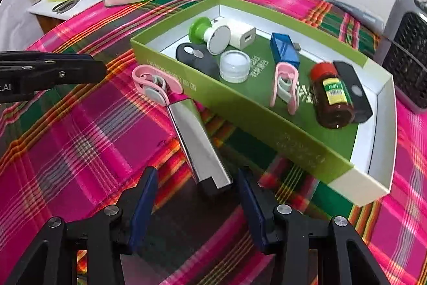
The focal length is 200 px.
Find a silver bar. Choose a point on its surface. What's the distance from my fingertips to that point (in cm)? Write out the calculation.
Where the fingertips would meet: pixel (197, 176), depth ≈ 12.9 cm
Silver bar: pixel (197, 144), depth ≈ 12.7 cm
Forward = object depth − fingertip depth = 12.7 − 12.9 = -0.2 cm
Right of the fingertips ≈ 0.0 cm
Down from the fingertips ≈ -2.2 cm
Total distance = √(forward² + right² + down²) = √((-0.2)² + 0.0² + (-2.2)²) = 2.2 cm
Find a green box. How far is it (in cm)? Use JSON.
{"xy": [265, 127], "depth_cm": 12.5}
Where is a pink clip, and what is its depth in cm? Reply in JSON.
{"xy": [154, 85], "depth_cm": 15.3}
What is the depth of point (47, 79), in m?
0.10
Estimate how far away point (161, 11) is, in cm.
28.1
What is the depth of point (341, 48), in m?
0.16
